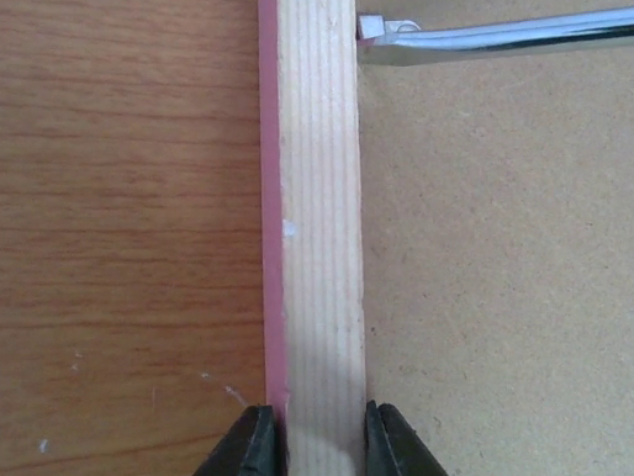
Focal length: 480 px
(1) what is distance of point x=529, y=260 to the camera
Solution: 12.0 centimeters
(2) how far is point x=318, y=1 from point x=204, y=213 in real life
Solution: 4.6 centimeters
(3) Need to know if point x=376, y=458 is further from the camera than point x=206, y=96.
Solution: no
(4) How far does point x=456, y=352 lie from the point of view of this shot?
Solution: 11.2 centimeters
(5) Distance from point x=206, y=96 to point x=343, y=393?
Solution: 6.6 centimeters
